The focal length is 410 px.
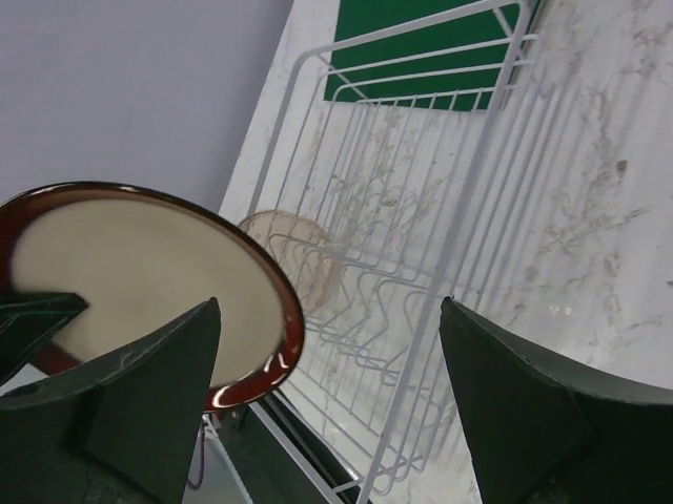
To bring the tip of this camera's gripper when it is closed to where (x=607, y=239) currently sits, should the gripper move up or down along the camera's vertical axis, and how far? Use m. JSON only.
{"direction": "up", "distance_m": 0.031}

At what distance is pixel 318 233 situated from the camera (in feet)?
1.801

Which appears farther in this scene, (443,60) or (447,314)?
(443,60)

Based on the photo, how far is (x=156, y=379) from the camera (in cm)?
9.5

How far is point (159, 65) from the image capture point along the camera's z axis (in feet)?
2.520

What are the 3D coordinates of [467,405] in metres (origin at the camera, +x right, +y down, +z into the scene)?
(0.039, 0.045, 0.120)

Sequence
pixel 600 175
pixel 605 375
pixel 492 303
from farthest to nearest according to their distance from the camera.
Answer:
1. pixel 492 303
2. pixel 600 175
3. pixel 605 375

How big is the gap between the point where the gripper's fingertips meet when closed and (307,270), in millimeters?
444

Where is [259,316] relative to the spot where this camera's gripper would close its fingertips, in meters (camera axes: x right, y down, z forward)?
(-0.048, 0.022, 0.125)

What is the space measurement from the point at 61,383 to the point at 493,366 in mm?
94

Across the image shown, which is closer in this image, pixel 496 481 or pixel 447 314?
pixel 496 481

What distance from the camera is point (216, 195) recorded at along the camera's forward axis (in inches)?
35.94

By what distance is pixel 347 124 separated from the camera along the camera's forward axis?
0.595 meters

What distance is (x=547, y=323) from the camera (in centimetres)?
33.4

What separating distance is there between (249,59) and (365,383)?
71.3 centimetres

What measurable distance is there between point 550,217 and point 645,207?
6.7cm

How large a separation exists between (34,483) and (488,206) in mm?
397

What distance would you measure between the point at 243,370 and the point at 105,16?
2.335ft

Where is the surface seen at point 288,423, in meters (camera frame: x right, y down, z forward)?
(-0.062, 0.229, 0.550)

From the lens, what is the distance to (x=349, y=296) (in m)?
0.517

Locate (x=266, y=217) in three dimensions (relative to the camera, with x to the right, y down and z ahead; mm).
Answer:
(-82, -43, 499)

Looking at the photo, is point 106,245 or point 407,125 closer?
point 106,245

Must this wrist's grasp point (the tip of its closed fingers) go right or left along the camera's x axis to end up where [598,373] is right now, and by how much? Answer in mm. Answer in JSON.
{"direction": "right", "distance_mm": 55}

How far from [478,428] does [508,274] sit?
285mm

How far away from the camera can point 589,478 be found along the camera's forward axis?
0.065 meters

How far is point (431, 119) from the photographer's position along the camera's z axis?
18.74 inches

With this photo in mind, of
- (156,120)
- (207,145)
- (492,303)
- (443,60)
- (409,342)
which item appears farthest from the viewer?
(207,145)
